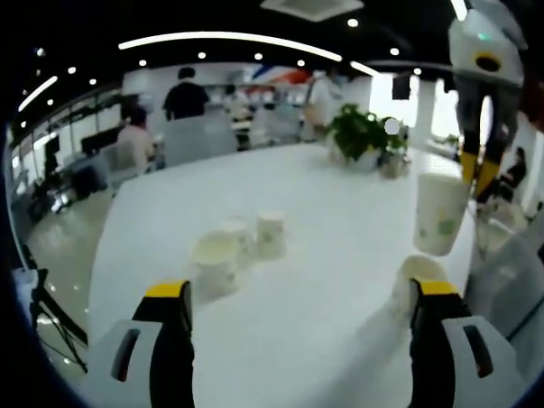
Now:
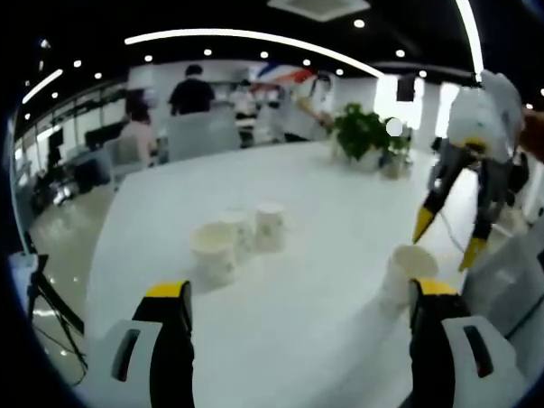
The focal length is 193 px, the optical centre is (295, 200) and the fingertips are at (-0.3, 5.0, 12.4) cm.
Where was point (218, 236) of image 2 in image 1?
[219, 247]
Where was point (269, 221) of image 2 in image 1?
[270, 228]
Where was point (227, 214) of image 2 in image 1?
[228, 222]
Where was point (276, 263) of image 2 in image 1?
[278, 270]
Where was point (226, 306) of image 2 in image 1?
[230, 315]
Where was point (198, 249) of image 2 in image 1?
[201, 261]
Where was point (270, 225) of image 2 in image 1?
[271, 232]
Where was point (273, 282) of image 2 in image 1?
[277, 289]
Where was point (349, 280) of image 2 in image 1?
[354, 286]
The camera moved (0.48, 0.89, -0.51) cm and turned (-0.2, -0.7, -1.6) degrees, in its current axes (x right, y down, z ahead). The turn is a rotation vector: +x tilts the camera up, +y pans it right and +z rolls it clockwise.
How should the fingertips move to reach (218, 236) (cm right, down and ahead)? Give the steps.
In image 1: (219, 247)
Lens distortion: small
With the camera's turn undone = (219, 247) rotated by (0.2, 0.7, 1.6) degrees = (221, 244)
Shift in y = 244 − 236 = 8 px, too small to triangulate
Depth by eye ≈ 26.8 cm
Right of the camera ≈ -11.6 cm
Down from the camera ≈ 5.5 cm
Offset = (right, down, depth) − fingertips = (-11.6, 5.5, 26.8) − (-0.3, 5.0, 12.4) = (-11.3, 0.5, 14.4) cm
Between the fingers? no
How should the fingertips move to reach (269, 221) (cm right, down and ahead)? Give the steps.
In image 1: (270, 228)
Lens distortion: small
With the camera's turn undone = (270, 228) rotated by (0.2, 0.7, 1.6) degrees = (272, 227)
Shift in y = 227 − 221 = 6 px, too small to triangulate
Depth by eye ≈ 33.3 cm
Right of the camera = (x − centre x) × depth / focal length = (269 − 295) × 33.3 / 193 = -4.5 cm
Down from the camera = (y − centre y) × depth / focal length = (221 − 200) × 33.3 / 193 = 3.6 cm
Offset = (right, down, depth) − fingertips = (-4.5, 3.6, 33.3) − (-0.3, 5.0, 12.4) = (-4.2, -1.4, 20.9) cm
Between the fingers? no
